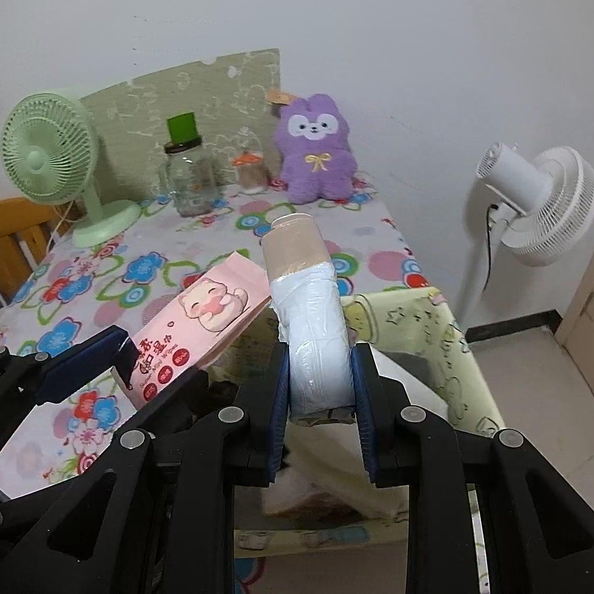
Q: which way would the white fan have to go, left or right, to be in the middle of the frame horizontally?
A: left
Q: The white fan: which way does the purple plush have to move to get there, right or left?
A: right
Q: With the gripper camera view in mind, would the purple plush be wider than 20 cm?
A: no
